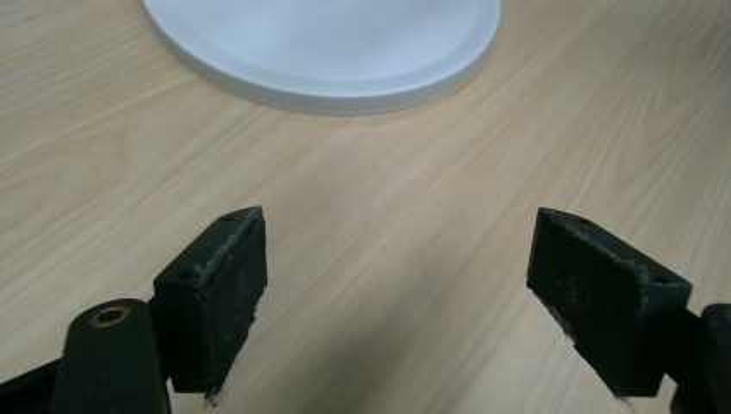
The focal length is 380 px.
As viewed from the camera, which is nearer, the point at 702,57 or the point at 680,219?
the point at 680,219

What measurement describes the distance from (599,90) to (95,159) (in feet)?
0.86

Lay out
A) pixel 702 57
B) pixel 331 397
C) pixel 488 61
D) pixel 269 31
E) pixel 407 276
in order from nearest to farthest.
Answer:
pixel 331 397 < pixel 407 276 < pixel 269 31 < pixel 488 61 < pixel 702 57

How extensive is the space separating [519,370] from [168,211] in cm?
14.9

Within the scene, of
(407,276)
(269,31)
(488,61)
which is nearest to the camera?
(407,276)

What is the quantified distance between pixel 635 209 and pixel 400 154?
0.383 feet

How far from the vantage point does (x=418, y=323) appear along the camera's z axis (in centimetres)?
14.1

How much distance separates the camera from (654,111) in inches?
8.44

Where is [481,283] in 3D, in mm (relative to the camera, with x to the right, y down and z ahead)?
(47, 31, 152)

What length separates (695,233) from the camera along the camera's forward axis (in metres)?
0.18

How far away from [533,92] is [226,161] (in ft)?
0.55

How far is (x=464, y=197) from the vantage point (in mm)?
170

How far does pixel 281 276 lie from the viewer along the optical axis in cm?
14.3

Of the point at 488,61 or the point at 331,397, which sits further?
the point at 488,61

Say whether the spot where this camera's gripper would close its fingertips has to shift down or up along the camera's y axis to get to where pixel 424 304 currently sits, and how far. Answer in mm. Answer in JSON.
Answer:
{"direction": "down", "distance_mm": 30}

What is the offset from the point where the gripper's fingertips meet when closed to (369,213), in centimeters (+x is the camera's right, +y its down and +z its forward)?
(-0.8, -0.5, 4.7)

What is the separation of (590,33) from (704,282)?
0.546 feet

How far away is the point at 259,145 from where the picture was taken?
16.9 cm

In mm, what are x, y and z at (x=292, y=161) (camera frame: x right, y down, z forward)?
(-33, -21, 168)

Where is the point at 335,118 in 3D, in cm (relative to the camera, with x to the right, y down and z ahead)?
(-1.5, -4.3, 18.2)

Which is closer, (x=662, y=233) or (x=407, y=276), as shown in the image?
(x=407, y=276)

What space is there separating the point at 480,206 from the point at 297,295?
0.292ft

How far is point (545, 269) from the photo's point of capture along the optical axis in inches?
3.56

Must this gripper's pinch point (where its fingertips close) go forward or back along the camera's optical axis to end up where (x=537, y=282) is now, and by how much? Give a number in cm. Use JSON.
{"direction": "back", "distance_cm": 2.0}

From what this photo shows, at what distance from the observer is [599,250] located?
75 mm

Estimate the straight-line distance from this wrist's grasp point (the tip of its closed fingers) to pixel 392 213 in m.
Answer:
0.05

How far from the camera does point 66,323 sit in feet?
0.41
